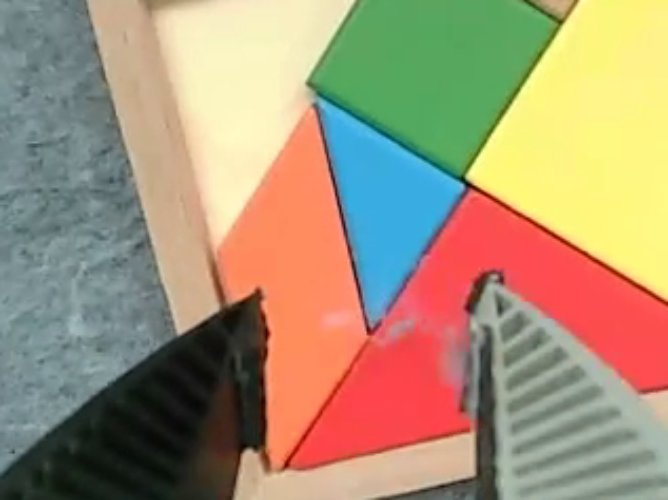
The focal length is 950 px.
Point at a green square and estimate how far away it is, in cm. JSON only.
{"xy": [435, 47], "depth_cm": 17.9}
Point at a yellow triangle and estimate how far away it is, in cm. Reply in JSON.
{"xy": [622, 131], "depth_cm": 18.0}
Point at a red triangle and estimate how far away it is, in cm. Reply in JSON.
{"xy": [574, 311], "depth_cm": 18.5}
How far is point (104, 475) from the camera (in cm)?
9.5
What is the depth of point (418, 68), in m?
0.18
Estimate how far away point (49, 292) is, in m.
0.20
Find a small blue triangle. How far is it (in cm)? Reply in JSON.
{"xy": [380, 203], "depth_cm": 18.3}
